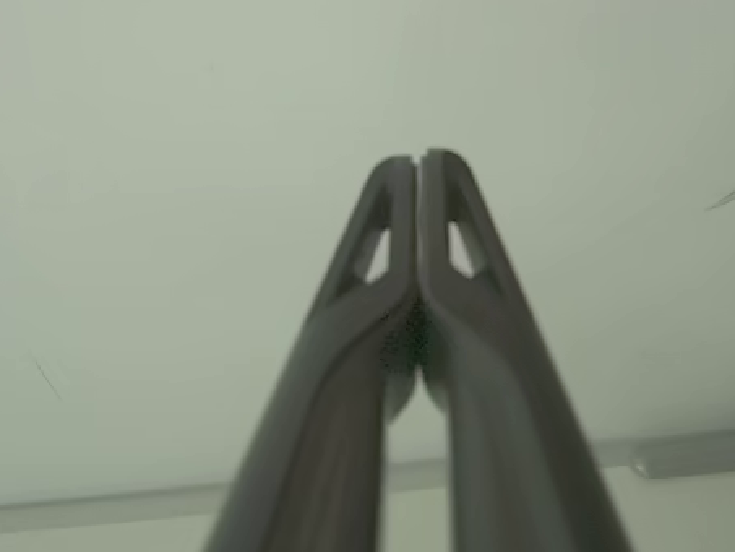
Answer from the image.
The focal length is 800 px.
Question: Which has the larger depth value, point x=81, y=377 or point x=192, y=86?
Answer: point x=81, y=377

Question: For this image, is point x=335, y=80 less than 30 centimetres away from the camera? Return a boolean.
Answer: false

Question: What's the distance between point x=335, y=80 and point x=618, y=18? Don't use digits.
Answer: twenty-two centimetres

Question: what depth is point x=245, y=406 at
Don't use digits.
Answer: eighty-six centimetres

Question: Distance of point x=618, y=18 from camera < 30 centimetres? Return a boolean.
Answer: false

